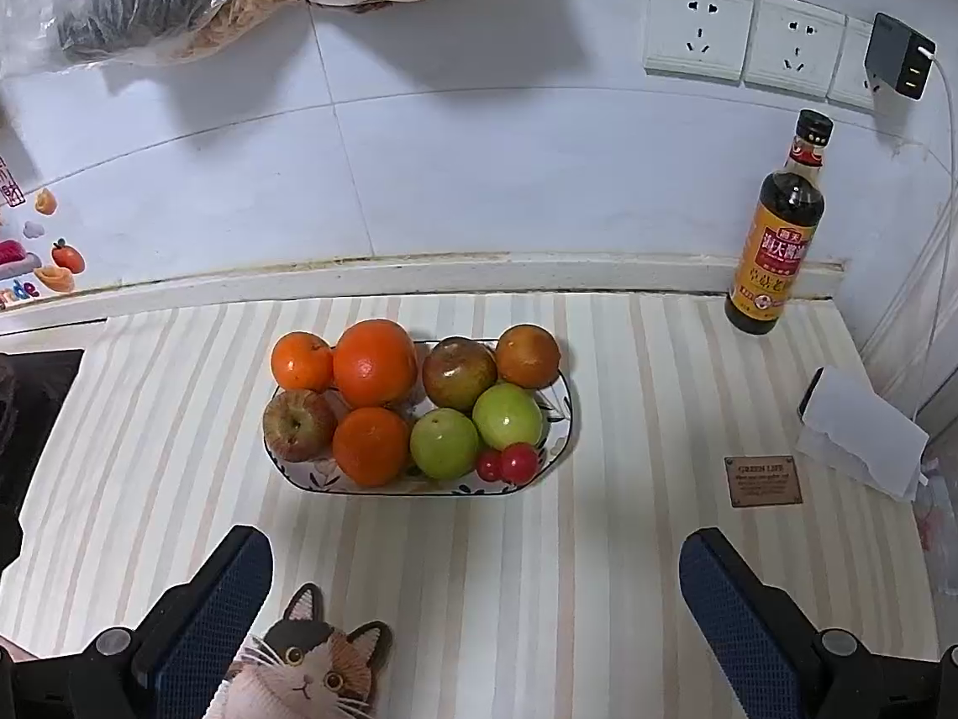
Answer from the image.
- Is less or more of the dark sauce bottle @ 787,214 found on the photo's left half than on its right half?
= less
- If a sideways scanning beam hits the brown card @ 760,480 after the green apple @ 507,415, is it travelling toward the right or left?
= right
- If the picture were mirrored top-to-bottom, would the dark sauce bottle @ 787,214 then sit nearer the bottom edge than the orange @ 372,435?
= yes
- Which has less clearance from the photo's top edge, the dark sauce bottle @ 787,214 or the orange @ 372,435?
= the dark sauce bottle
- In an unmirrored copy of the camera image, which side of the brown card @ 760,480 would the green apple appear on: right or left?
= left
